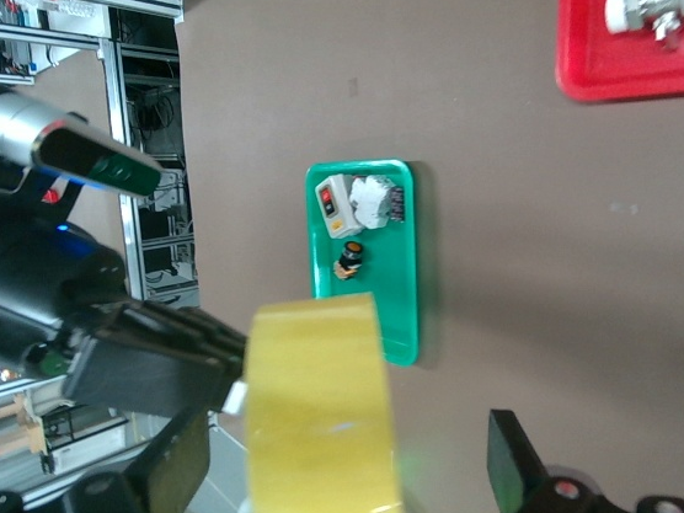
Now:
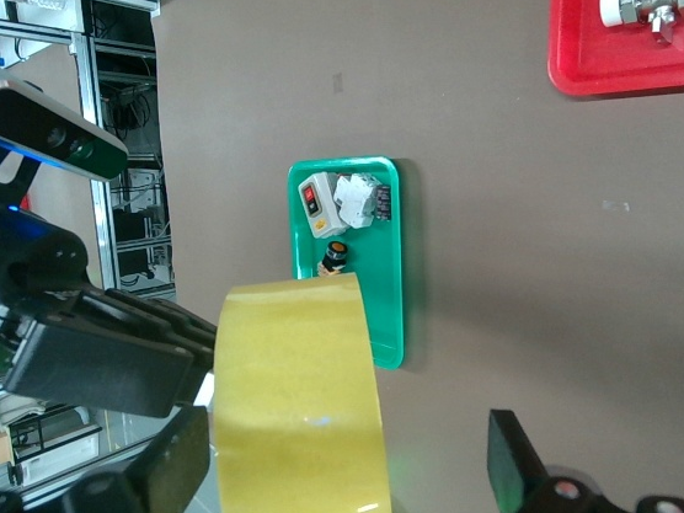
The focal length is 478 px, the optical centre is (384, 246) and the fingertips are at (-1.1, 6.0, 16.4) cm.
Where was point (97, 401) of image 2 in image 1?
[140, 407]
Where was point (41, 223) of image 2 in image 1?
[87, 241]
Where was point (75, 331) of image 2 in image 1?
[121, 345]
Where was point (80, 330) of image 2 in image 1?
[125, 344]
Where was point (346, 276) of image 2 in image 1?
[362, 295]
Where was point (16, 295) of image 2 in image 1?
[69, 310]
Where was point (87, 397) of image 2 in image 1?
[132, 404]
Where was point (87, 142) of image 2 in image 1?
[127, 166]
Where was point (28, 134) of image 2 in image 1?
[76, 164]
